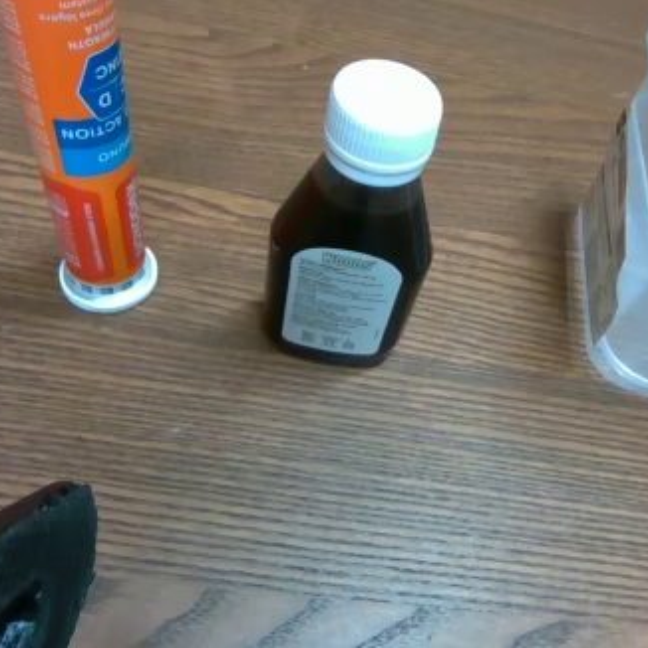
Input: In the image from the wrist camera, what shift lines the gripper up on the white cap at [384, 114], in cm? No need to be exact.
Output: left: 0, up: 4
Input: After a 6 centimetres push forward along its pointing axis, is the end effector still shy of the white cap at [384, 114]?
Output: yes
